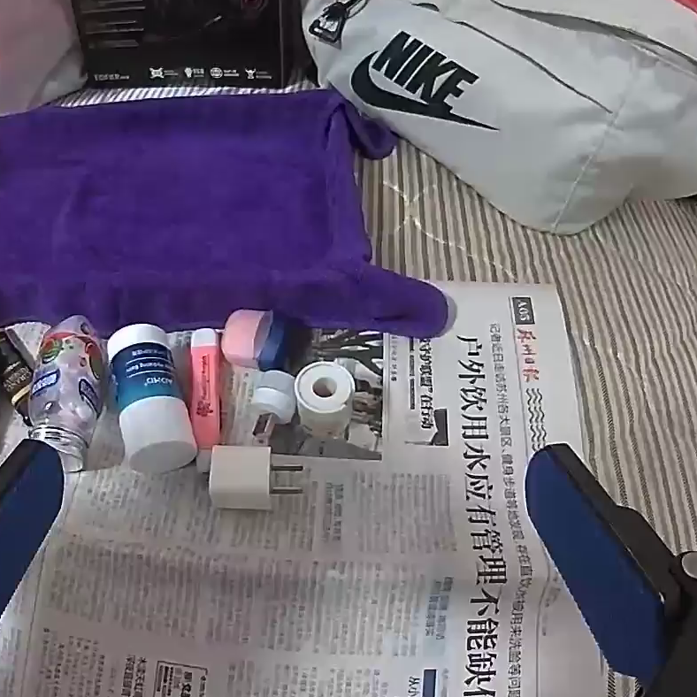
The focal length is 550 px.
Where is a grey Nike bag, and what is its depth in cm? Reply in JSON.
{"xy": [512, 49], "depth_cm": 32.3}
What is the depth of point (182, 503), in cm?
25.4
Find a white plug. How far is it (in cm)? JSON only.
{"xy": [241, 471], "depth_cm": 24.2}
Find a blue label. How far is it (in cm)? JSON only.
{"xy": [143, 368], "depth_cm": 26.9}
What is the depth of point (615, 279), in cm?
34.8
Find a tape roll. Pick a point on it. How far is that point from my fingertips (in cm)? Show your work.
Where the fingertips would meet: at (300, 438), depth ~ 12.9 cm
Tape roll: at (325, 388), depth ~ 27.6 cm
Ahead = object depth - fingertip depth = 27.6 - 12.9 = 14.7 cm
Right of the fingertips ~ 1.4 cm
Down from the fingertips ~ 1.5 cm
Straight-line distance = sqrt(ahead**2 + right**2 + down**2) = sqrt(14.7**2 + 1.4**2 + 1.5**2) = 14.8 cm
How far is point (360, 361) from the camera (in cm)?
30.9
